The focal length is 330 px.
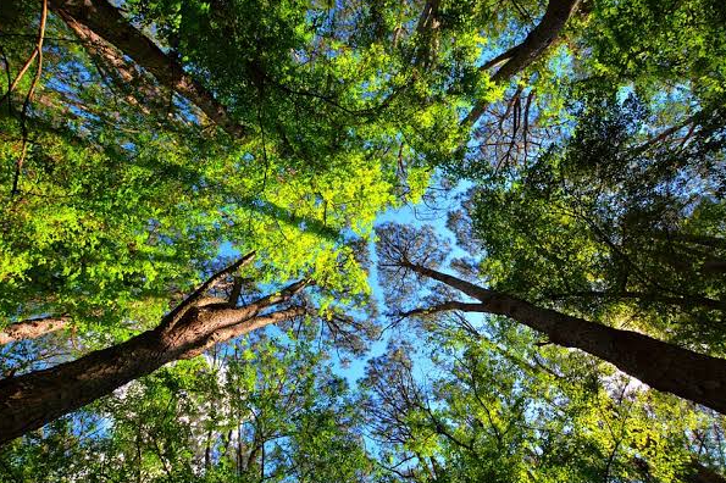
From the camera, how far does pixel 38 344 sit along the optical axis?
34.6 feet

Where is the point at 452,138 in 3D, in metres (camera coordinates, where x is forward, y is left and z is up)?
(6.89, -1.81, 2.10)

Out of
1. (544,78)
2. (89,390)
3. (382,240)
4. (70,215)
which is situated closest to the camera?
(89,390)

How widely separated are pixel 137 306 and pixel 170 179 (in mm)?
3206

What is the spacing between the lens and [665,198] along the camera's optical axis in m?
5.75

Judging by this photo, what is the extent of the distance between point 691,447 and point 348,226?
14.3 metres

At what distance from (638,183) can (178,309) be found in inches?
331

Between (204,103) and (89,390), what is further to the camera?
(204,103)

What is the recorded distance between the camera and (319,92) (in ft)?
19.3

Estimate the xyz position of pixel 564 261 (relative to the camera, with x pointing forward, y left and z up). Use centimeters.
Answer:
(694, -412, -41)

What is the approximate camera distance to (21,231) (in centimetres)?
488

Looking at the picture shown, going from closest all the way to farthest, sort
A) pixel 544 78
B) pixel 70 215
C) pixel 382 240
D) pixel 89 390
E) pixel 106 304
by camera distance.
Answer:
pixel 89 390
pixel 70 215
pixel 106 304
pixel 544 78
pixel 382 240

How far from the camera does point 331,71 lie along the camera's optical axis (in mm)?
5801

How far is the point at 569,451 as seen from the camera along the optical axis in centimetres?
720

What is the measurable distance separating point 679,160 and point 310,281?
7850 millimetres

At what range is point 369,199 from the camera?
783 centimetres

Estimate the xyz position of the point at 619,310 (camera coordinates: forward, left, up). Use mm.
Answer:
(7149, -5397, -1456)

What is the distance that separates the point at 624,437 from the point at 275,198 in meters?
9.07

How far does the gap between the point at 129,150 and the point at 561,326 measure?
8.96m

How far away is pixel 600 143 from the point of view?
19.6ft

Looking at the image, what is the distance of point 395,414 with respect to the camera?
455 inches

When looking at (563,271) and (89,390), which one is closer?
(89,390)
